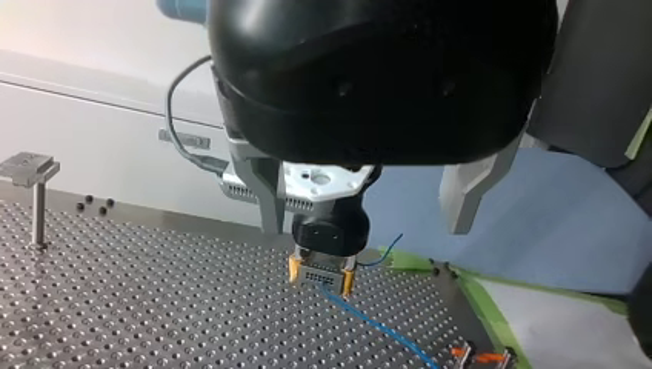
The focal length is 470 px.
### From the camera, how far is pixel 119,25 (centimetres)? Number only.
110.1

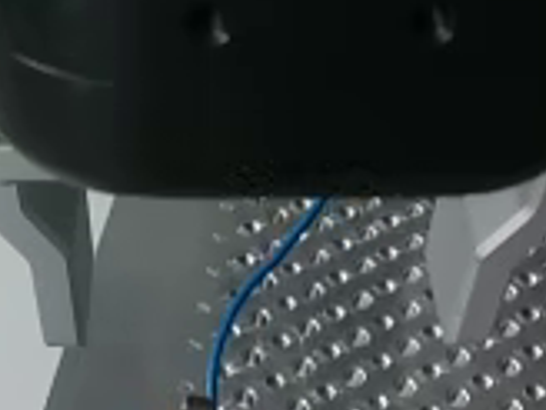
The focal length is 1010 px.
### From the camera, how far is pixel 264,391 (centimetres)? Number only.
37.9

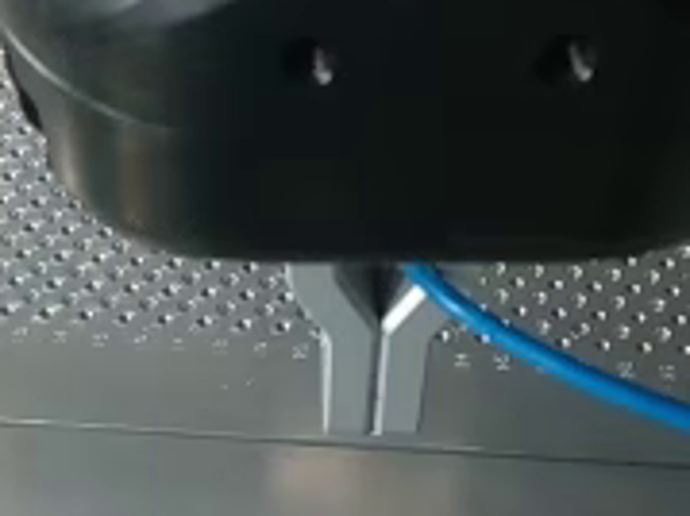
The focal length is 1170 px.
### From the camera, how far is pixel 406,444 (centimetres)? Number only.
53.8

